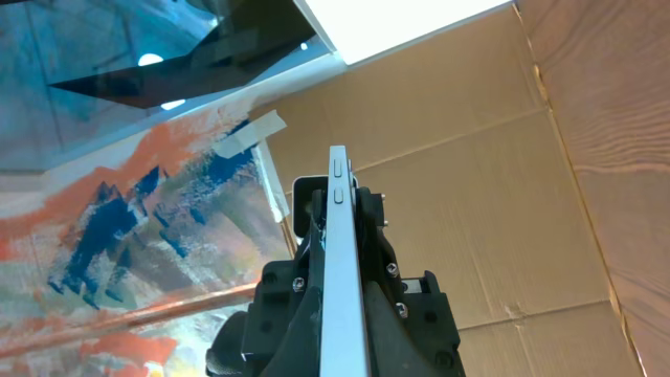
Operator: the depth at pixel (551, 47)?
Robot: 22.6 inches.
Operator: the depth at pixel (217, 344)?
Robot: 9.0 inches.
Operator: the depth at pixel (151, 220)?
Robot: 33.0 inches.
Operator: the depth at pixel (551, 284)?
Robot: 25.8 inches.
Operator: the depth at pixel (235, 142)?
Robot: 31.2 inches.
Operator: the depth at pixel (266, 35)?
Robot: 30.1 inches.
